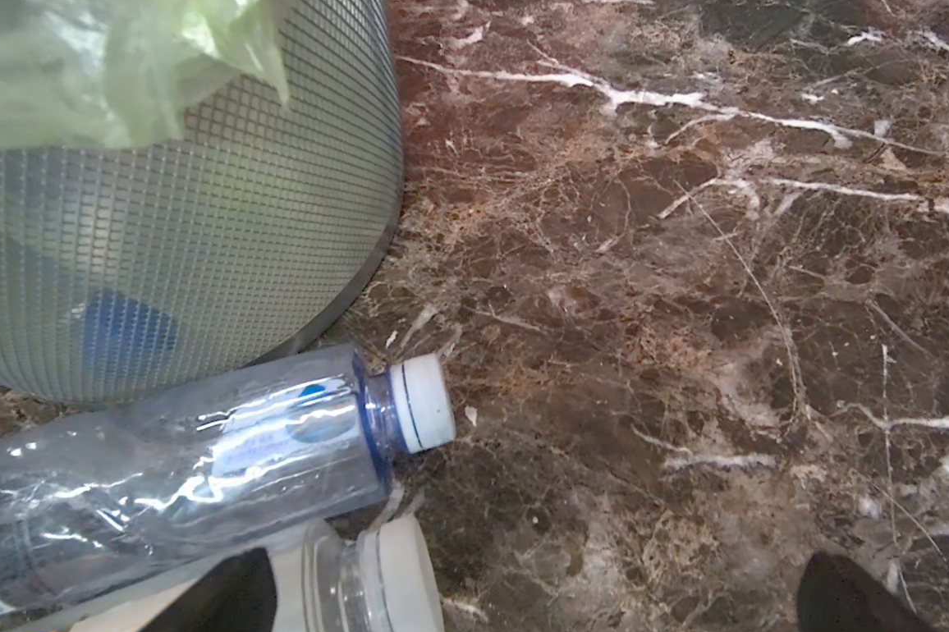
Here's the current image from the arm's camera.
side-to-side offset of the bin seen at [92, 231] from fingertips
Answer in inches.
For the bin seen at [92, 231]: 4.5 in left.
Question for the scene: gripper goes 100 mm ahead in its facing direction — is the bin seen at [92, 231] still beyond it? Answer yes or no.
No.
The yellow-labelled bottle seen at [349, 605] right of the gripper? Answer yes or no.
No.
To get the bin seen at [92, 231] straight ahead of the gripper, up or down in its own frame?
Shift up.
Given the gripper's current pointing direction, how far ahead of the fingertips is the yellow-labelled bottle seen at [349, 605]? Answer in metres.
Around 0.042 m forward.
